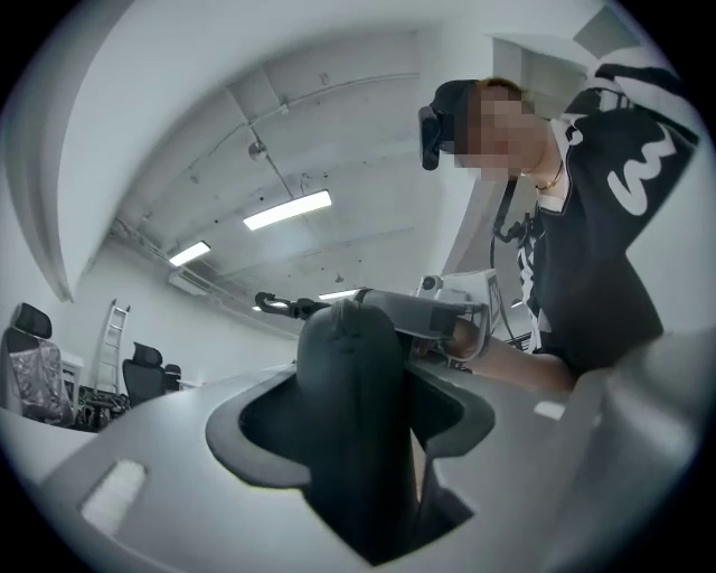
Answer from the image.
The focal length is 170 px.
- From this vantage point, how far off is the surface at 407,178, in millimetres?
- About 1968 mm from the camera.
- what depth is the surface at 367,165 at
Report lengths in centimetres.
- 179.7 cm, roughly.
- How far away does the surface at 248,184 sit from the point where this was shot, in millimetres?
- 1814 mm, roughly.
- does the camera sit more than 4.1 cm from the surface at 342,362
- Yes
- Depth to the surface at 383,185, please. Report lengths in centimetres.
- I'd estimate 206.6 cm.
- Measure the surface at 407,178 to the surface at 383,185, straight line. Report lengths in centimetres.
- Estimated: 34.0 cm.
